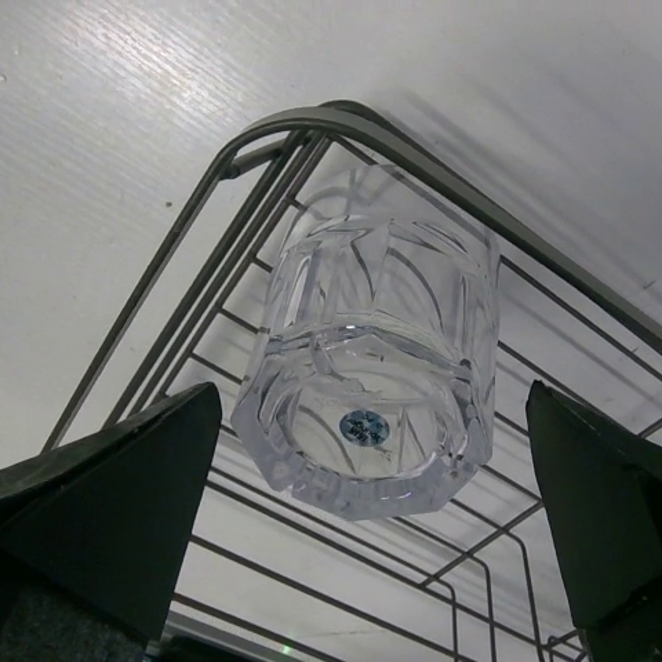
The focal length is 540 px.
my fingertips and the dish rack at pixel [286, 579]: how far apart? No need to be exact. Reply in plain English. Distance from the fingertips to the dish rack at pixel [286, 579]: 29 cm.
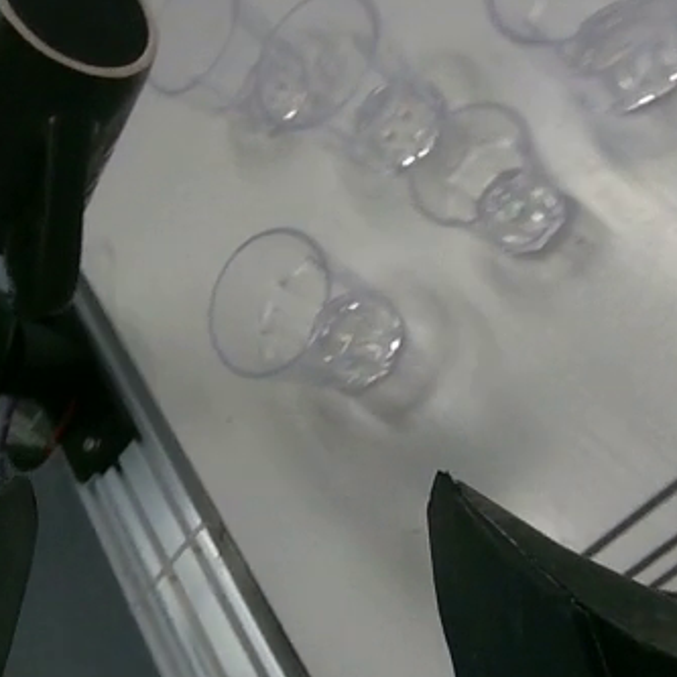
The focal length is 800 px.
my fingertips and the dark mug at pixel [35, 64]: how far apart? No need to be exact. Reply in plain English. Distance from the fingertips to the dark mug at pixel [35, 64]: 13 cm.
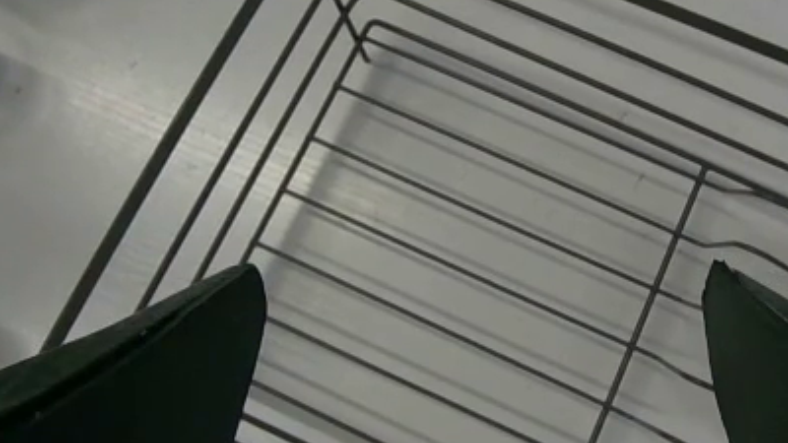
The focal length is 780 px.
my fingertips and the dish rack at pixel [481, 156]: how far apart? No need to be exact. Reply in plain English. Distance from the fingertips to the dish rack at pixel [481, 156]: 27 cm.
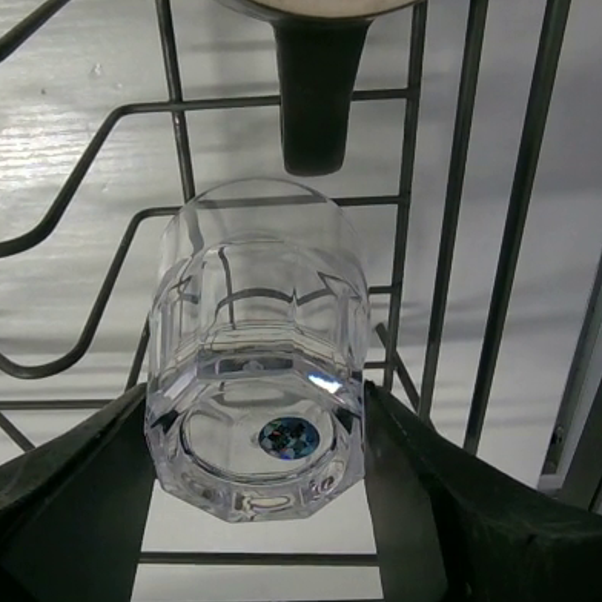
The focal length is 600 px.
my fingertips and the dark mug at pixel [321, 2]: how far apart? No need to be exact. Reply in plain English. Distance from the fingertips to the dark mug at pixel [321, 2]: 10 cm.
